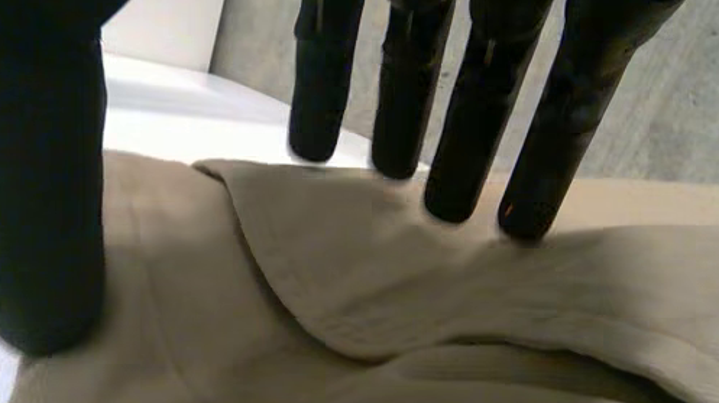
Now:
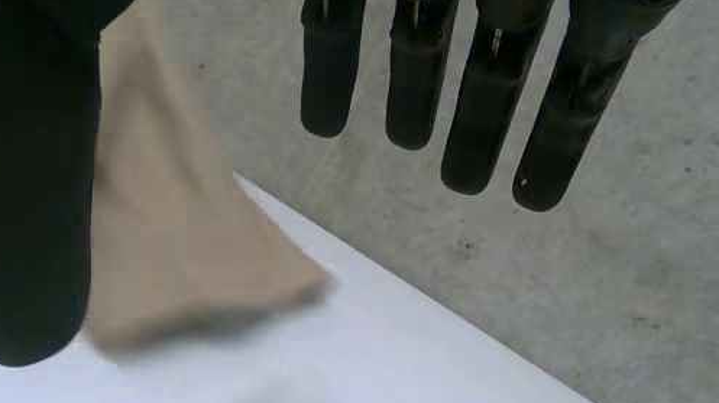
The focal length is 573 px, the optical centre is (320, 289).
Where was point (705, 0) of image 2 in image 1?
out of view
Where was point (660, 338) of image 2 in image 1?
out of view
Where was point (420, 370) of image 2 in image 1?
out of view
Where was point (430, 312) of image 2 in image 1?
out of view
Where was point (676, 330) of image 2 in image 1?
out of view
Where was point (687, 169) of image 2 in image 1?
out of view
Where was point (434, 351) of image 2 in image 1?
out of view
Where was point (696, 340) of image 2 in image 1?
out of view
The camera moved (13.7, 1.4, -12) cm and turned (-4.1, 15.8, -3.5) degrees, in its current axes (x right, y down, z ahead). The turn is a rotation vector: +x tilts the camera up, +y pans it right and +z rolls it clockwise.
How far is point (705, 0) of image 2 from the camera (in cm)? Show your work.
Same point in image 1: out of view, so can't triangulate
Depth ≈ 54.5 cm
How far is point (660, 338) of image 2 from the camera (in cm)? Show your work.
Same point in image 1: out of view, so can't triangulate
Depth ≈ 61.6 cm
